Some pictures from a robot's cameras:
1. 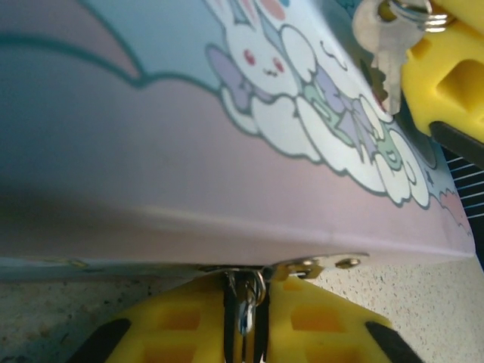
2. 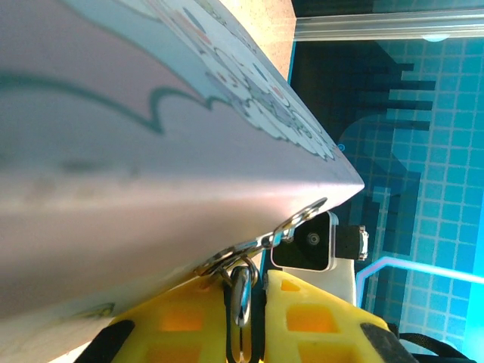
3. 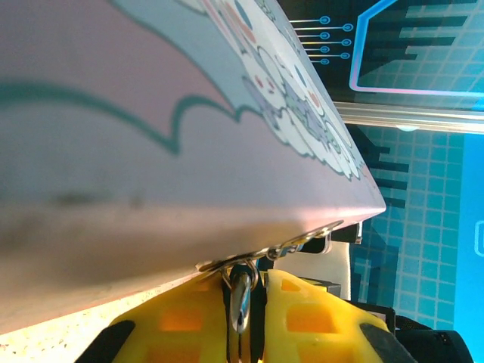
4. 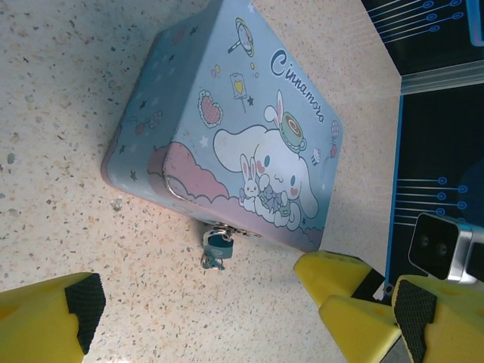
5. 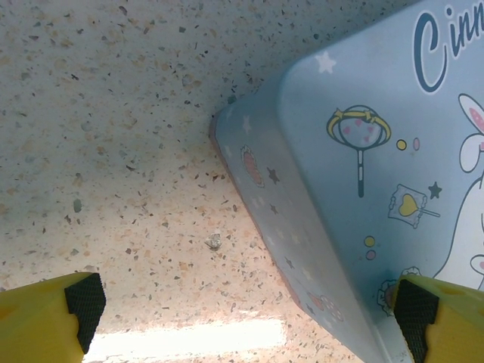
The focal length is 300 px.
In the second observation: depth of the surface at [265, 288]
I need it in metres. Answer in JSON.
{"value_m": 0.079}
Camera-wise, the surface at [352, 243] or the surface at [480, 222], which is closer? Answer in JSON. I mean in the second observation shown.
{"value": "surface at [352, 243]"}
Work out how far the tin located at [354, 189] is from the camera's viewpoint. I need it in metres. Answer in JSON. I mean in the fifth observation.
{"value_m": 0.083}
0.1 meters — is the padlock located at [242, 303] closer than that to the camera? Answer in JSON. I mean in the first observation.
{"value": true}
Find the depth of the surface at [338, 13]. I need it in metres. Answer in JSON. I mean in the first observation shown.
{"value_m": 0.069}
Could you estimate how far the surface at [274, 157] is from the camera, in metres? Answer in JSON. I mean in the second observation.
{"value_m": 0.075}
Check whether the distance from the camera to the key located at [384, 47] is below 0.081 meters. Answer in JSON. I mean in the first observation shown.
{"value": true}
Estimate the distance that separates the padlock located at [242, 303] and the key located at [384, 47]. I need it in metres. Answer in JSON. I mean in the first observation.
{"value_m": 0.064}
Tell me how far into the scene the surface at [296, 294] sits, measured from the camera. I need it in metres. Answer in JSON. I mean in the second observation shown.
{"value_m": 0.075}
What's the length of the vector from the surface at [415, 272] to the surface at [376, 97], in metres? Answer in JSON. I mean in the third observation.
{"value_m": 0.401}
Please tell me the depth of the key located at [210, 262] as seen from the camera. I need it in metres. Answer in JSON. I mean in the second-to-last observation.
{"value_m": 0.252}
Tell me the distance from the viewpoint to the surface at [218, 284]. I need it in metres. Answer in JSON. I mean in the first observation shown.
{"value_m": 0.079}
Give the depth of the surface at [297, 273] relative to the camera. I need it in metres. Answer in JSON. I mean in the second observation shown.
{"value_m": 0.208}
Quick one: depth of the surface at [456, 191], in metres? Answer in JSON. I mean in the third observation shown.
{"value_m": 0.648}
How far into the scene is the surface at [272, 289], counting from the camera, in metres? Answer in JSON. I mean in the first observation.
{"value_m": 0.077}
